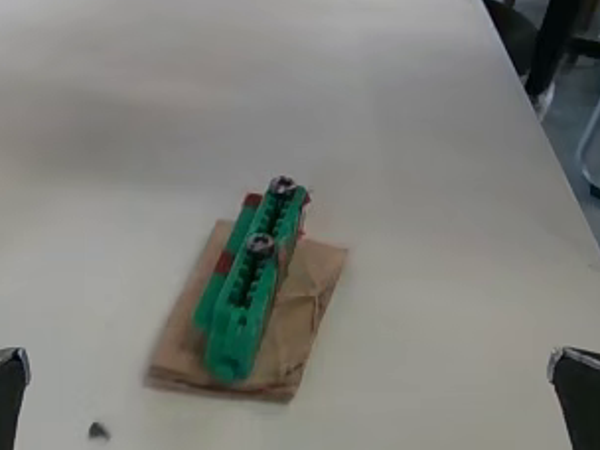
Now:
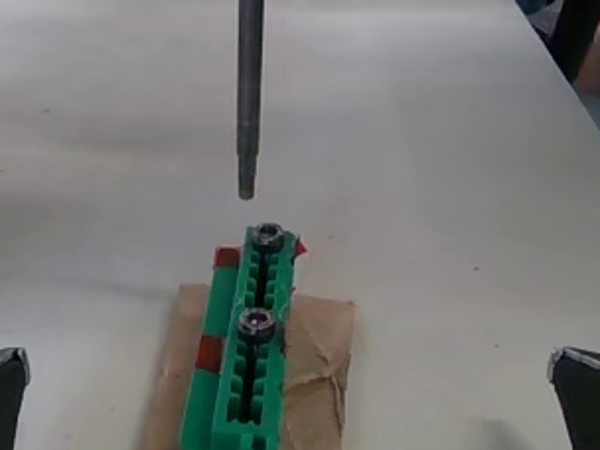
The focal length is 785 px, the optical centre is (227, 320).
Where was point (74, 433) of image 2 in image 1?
[115, 320]
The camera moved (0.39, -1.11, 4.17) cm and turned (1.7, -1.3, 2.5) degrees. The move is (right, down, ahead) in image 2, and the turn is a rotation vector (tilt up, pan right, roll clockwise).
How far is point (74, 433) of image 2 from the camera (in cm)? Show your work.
Match in image 1: (115, 320)
Lens distortion: small
Without the rotation = (115, 320) rotated by (-1.7, 1.3, -2.5) degrees = (134, 348)
Disparity in y = 348 - 433 = -85 px
Pixels from centre = 348 - 320 = 28 px
Depth = (focal length * move down - pixels from centre * move ahead) / disparity = (785 * (-1.11) - 28 * 4.17) / (-85) = (-871.35 - 116.76) / (-85) = -988.11 / (-85) = 11.6 cm
